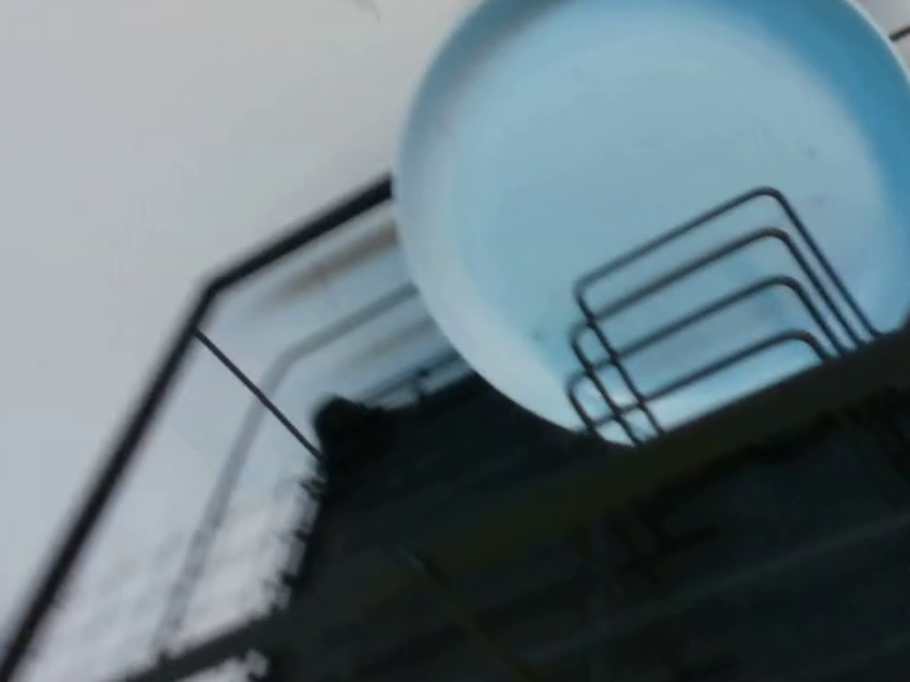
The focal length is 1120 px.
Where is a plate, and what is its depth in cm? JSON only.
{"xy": [639, 77], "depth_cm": 41.7}
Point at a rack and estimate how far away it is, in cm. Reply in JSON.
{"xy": [598, 599], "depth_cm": 40.1}
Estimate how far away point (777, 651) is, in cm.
33.8
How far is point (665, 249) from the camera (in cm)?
44.0
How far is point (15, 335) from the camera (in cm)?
66.0
